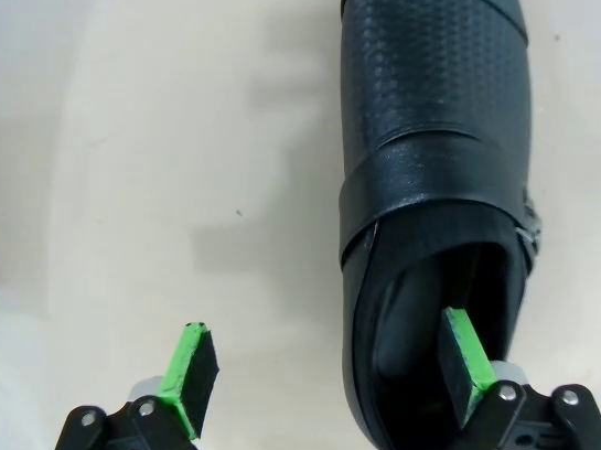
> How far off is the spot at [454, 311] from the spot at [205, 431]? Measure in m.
My estimate is 0.221 m.
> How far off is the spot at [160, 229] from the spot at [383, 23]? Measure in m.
My estimate is 0.156 m.
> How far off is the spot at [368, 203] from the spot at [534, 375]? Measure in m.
My estimate is 0.202 m.
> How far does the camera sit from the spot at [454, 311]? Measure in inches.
Depth: 4.9 in.
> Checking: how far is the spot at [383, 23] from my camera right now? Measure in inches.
About 5.3 in from the camera.
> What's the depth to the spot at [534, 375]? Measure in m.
The spot at [534, 375] sits about 0.224 m away.
